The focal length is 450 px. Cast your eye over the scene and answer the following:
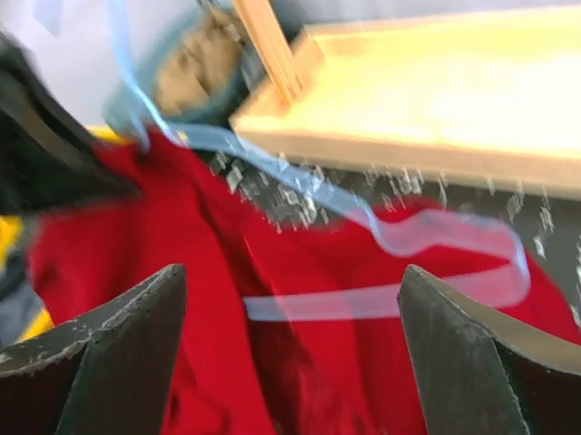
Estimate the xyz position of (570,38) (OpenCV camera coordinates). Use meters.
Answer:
(0.336, -0.215, 0.531)

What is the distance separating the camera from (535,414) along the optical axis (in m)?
0.065

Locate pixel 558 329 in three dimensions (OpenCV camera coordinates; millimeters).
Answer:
(202, 85, 334)

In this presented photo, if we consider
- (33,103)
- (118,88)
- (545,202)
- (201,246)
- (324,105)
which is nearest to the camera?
(33,103)

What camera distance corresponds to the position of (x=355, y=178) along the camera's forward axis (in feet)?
1.770

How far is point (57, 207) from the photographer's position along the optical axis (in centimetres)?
29.2

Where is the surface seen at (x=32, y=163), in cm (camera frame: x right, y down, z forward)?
(-14.8, -3.1, 25.7)

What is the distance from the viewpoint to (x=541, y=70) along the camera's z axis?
1.755ft

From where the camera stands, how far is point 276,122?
586 mm

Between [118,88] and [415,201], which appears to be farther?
[118,88]

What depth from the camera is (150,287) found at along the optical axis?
4.74 inches

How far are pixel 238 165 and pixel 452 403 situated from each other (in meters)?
0.565

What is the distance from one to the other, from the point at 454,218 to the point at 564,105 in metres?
0.191

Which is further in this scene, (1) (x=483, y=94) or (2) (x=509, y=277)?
(1) (x=483, y=94)

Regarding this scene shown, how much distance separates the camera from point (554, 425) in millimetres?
60

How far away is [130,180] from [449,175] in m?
0.340

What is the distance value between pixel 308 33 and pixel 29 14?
436mm

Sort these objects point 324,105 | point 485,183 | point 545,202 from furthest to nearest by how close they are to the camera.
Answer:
point 324,105 → point 485,183 → point 545,202

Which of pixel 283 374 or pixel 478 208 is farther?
pixel 478 208

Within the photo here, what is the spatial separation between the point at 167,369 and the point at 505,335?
90 mm

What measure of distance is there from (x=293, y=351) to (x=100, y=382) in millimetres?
272

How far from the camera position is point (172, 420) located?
15.09 inches

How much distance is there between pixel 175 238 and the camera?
32.2 centimetres
